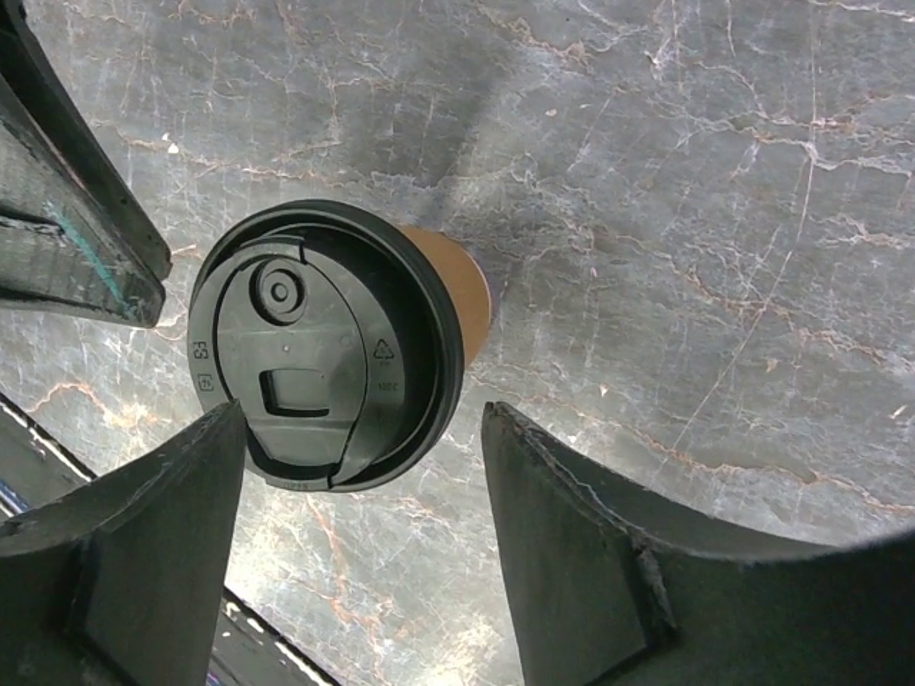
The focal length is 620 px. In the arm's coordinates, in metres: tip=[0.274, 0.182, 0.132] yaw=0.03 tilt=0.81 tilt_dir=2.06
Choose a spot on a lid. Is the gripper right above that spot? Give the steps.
Lid: pixel (323, 329)
Where the gripper would land: (387, 399)
Gap right in the image ≈ -0.017 m
Gap up in the image ≈ 0.018 m
Image right, in the arm's axes = (cos(yaw), sin(yaw)) = (cos(0.03), sin(0.03)) = (1.000, 0.030)
Image up, in the arm's axes = (-sin(yaw), cos(yaw)) = (-0.030, 1.000)
Move = gap right × image right + gap up × image up = -0.017 × (1.000, 0.030) + 0.018 × (-0.030, 1.000) = (-0.018, 0.017) m
Target = tip + move = (0.274, 0.182) + (-0.018, 0.017) = (0.256, 0.199) m
Distance to move = √((-0.018)² + 0.017²) = 0.025 m
Lined up (within 0.02 m)? 0.025 ≥ 0.02, so no
